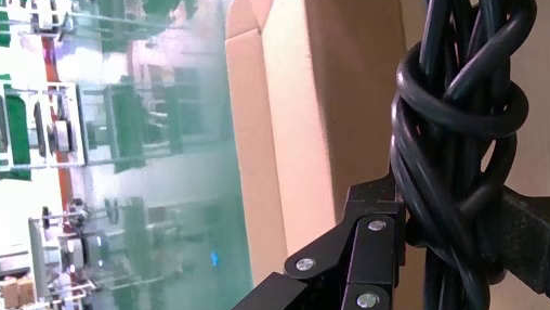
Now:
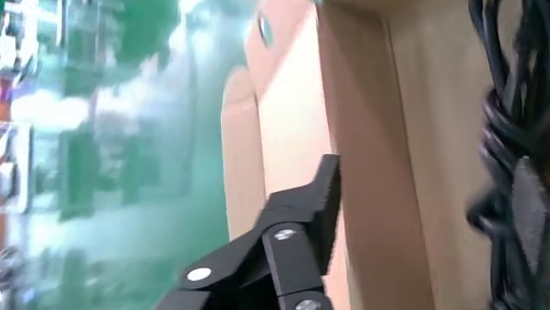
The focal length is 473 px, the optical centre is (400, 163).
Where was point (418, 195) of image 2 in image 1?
hidden
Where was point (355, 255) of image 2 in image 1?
hidden
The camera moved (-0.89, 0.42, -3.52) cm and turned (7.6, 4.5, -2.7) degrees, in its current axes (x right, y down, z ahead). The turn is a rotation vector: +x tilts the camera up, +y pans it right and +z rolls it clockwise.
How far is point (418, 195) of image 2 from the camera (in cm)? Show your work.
Same point in image 1: hidden, so can't triangulate
Depth by eye: about 29.4 cm
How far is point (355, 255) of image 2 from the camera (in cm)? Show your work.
Same point in image 1: hidden, so can't triangulate
Depth by eye: about 27.2 cm
